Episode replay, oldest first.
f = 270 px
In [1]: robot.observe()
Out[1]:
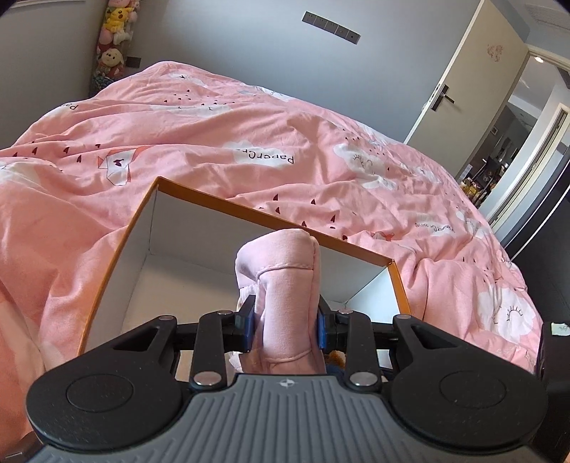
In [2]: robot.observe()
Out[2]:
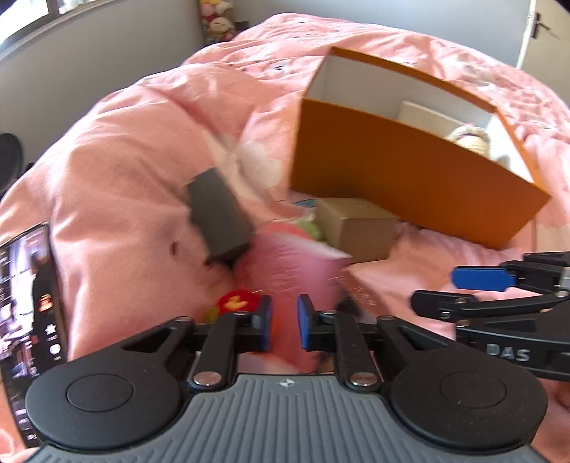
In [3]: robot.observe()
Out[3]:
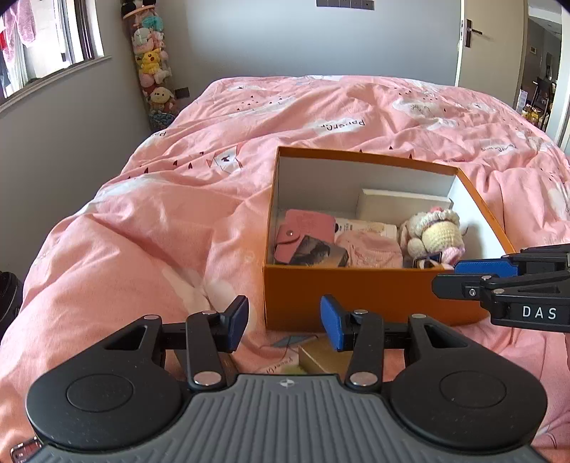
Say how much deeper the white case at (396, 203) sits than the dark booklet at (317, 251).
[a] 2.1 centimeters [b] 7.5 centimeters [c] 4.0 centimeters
[b]

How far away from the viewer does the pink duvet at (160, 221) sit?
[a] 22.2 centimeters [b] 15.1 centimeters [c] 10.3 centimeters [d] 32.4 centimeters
[d]

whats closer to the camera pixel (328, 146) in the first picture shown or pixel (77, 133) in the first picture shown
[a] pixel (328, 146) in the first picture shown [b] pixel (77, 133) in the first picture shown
[b]

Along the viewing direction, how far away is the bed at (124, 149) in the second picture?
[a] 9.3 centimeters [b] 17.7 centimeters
[b]

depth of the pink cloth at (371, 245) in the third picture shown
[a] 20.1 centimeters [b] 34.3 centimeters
[b]

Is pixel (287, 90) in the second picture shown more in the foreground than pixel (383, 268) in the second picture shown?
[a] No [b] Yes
[a]

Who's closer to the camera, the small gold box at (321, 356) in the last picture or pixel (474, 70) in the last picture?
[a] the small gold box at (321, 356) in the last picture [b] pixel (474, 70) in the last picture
[a]

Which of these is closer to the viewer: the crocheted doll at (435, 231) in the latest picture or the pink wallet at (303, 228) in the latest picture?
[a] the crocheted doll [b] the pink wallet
[a]

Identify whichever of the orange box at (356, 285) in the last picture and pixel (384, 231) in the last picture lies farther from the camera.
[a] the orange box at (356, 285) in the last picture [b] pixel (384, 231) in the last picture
[b]

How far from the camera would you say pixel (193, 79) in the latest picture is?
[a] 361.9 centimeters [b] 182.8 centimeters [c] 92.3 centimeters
[b]

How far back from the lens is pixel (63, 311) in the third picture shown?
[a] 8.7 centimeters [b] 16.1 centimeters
[b]

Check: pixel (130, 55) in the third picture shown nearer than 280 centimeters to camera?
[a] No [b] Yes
[b]

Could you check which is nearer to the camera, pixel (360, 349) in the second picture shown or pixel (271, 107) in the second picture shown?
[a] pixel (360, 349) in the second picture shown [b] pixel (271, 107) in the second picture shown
[a]

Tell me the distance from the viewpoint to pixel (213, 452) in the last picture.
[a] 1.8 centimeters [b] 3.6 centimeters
[b]

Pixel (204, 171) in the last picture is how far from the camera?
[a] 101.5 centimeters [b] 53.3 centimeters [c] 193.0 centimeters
[b]

